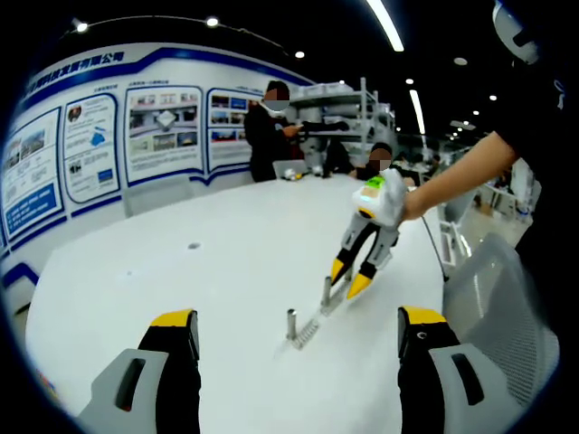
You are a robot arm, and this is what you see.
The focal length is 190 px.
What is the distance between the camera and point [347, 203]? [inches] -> 34.5 inches
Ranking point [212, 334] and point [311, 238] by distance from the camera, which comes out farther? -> Point [311, 238]
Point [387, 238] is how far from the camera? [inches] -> 10.5 inches
